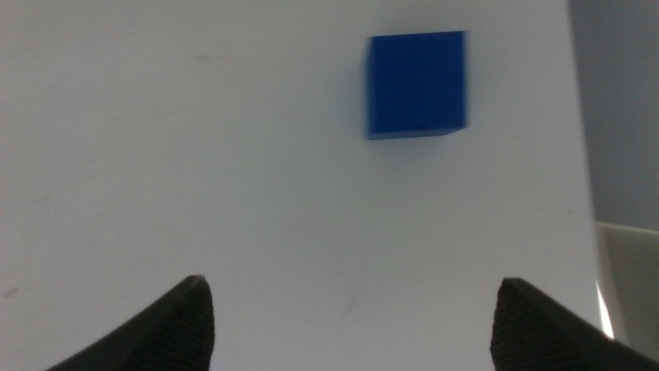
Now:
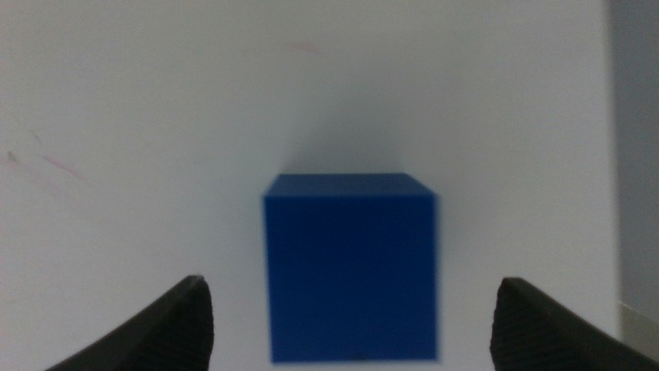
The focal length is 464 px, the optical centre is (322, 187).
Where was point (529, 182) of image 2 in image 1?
[508, 67]
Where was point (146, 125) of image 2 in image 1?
[276, 47]
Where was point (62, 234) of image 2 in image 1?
[226, 116]
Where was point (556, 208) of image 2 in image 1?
[526, 82]
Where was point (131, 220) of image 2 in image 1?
[267, 105]
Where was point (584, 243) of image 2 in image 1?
[546, 102]
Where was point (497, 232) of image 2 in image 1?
[491, 99]
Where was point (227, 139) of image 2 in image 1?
[323, 53]
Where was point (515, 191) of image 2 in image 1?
[500, 73]
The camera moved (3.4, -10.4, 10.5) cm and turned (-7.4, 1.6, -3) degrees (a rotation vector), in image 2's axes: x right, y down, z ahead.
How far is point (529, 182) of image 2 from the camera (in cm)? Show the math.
In image 1: (508, 67)
Lens distortion: small
Without the rotation = (508, 67) rotated by (7.4, -1.6, 3) degrees = (508, 12)
Shift in y = 12 - 182 = -170 px
Pixels from centre = 12 - 187 = -175 px
Depth = (focal length * move down - pixels from centre * move ahead) / shift = (464 * (-10.4) - (-175) * 10.5) / (-170) = (-4825.6 - (-1837.5)) / (-170) = -2988.1 / (-170) = 17.6 cm
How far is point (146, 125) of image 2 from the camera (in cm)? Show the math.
In image 1: (276, 47)
Lens distortion: small
Without the rotation = (276, 47) rotated by (7.4, -1.6, 3) degrees = (270, -25)
Shift in y = -25 - 125 = -150 px
Pixels from centre = -25 - 187 = -212 px
Depth = (focal length * move down - pixels from centre * move ahead) / shift = (464 * (-10.4) - (-212) * 10.5) / (-150) = (-4825.6 - (-2226)) / (-150) = -2599.6 / (-150) = 17.3 cm
